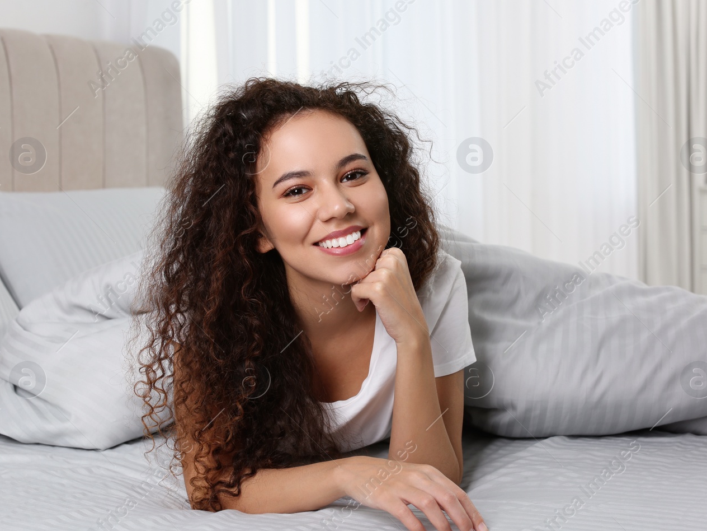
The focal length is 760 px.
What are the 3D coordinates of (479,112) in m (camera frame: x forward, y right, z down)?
(3.00, 0.50, -0.60)

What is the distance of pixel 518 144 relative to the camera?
309 cm

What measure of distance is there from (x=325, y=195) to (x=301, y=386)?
0.98 feet

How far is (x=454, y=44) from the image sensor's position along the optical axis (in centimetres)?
297

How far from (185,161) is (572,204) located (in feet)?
7.61

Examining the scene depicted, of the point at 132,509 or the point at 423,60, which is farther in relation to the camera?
the point at 423,60

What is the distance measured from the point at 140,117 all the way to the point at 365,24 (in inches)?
35.6

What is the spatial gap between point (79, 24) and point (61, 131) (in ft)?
1.72

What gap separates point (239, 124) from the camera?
3.63 feet

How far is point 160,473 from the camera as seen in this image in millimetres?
1197

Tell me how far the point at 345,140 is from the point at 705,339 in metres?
0.65

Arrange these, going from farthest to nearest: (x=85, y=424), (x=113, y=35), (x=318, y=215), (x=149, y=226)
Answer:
(x=113, y=35), (x=149, y=226), (x=85, y=424), (x=318, y=215)

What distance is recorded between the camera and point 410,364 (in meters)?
1.03

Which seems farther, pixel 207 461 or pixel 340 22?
pixel 340 22

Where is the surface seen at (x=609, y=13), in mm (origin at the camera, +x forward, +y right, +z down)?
(3167, 1071, -1050)

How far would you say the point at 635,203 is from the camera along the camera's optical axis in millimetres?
3301

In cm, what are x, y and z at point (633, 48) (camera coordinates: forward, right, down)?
(325, 120, -93)

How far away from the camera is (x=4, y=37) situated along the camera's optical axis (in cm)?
226

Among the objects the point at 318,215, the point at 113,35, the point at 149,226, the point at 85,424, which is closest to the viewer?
the point at 318,215

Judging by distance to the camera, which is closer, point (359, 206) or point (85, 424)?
point (359, 206)

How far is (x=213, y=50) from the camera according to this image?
9.09 feet

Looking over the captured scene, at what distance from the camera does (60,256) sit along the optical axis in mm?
1710

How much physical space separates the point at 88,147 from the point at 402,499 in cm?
191
